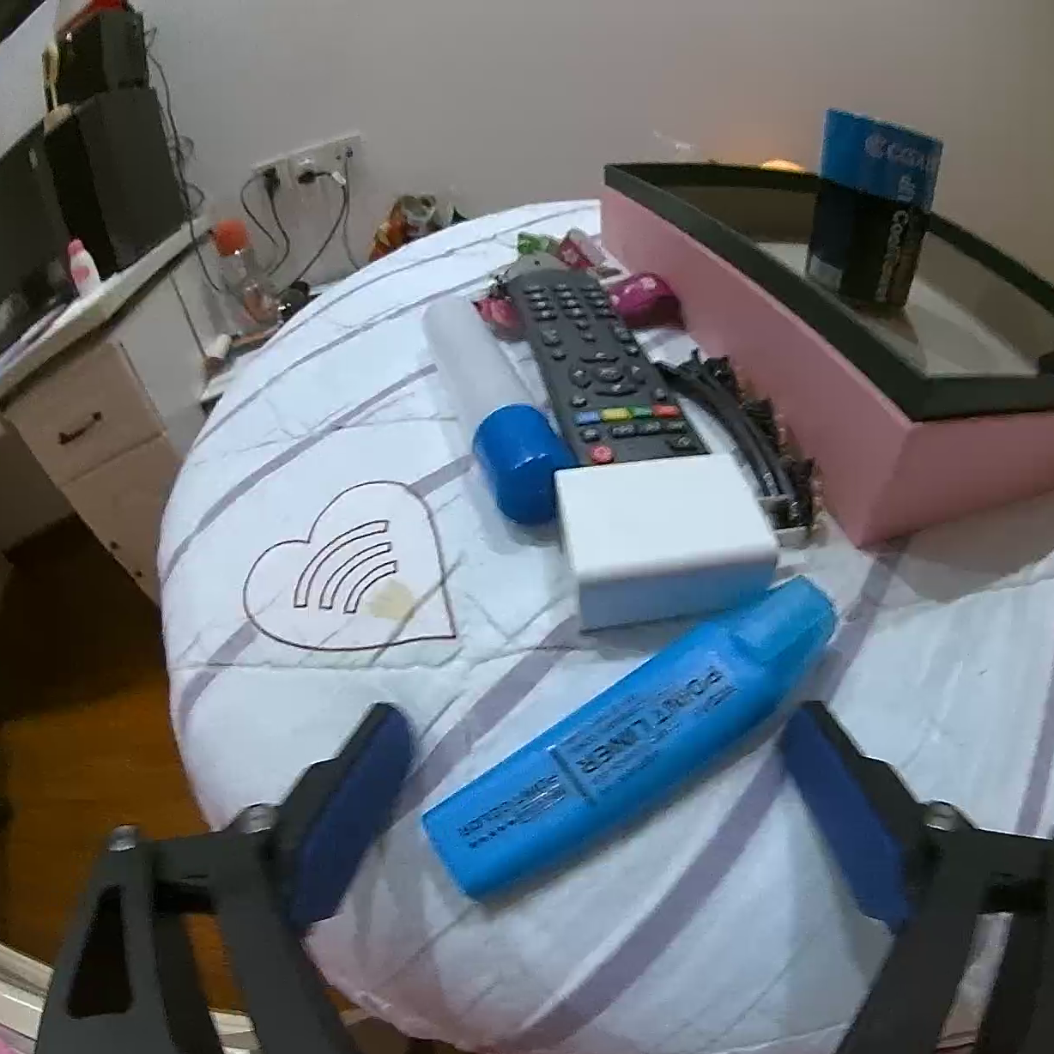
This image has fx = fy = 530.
Query: Of the black remote at (614, 408) and the blue cap at (518, 451), which lies nearer to the camera?
Result: the blue cap
Query: The blue cap at (518, 451): how wide?
Result: 2.4 cm
Query: Please estimate how far the black remote at (614, 408) lies from the blue cap at (518, 451).
Result: 4.4 cm
